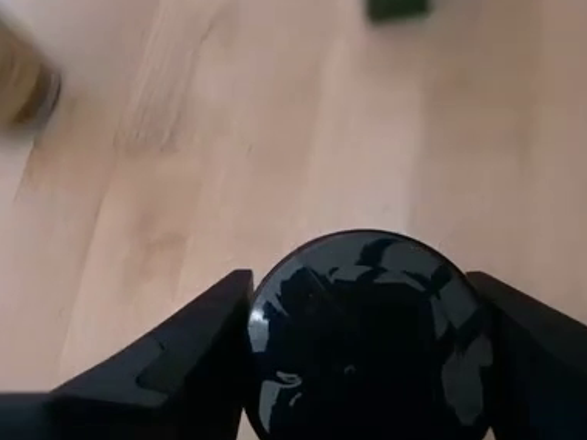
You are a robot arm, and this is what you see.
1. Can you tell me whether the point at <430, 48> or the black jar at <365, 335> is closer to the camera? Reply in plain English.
Between the point at <430, 48> and the black jar at <365, 335>, the one closer to the camera is the black jar at <365, 335>.
